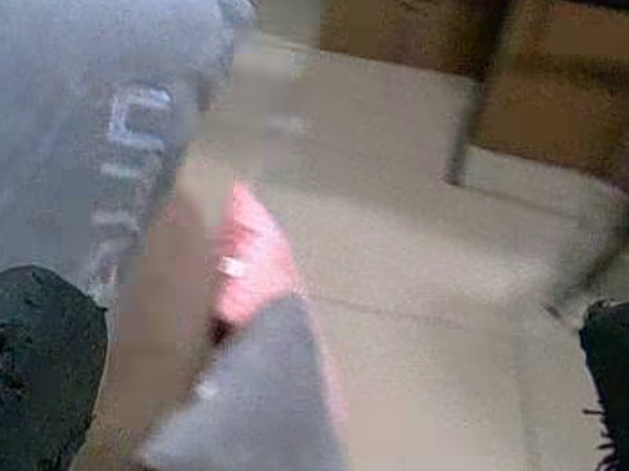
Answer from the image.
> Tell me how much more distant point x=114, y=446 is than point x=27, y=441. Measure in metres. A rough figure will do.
Point x=114, y=446 is farther from the camera than point x=27, y=441 by 0.58 metres.
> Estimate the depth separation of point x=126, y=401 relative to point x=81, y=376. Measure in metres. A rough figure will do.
Taking point x=81, y=376 as the reference, point x=126, y=401 is farther away by 0.59 metres.
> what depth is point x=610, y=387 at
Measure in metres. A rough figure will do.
The range from the camera to point x=610, y=387 is 0.10 metres.
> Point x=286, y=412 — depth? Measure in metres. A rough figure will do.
Point x=286, y=412 appears at a camera distance of 0.77 metres.
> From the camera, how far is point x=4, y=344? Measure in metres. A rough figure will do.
Point x=4, y=344 is at a depth of 0.07 metres.
